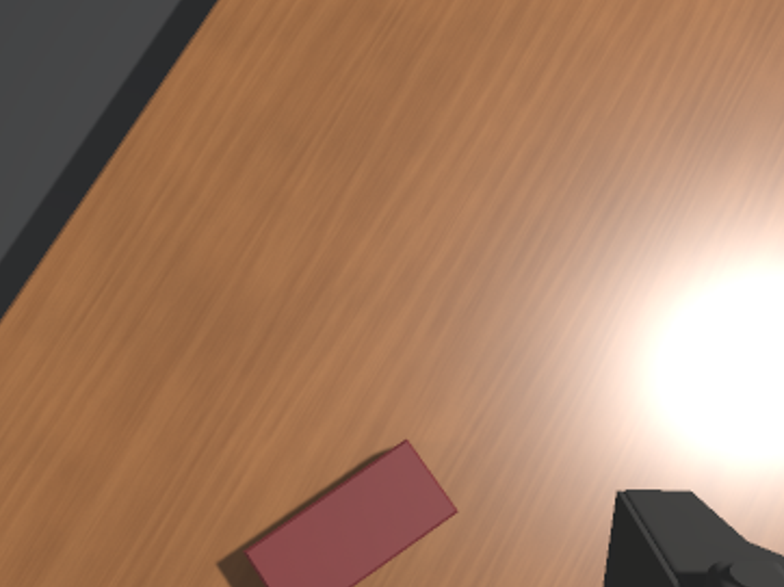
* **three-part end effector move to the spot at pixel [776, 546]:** right by 18.8 centimetres / down by 14.1 centimetres / forward by 21.1 centimetres
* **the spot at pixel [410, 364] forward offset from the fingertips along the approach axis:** 24.8 centimetres
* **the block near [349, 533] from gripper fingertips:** 23.2 centimetres
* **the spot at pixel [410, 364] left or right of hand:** right
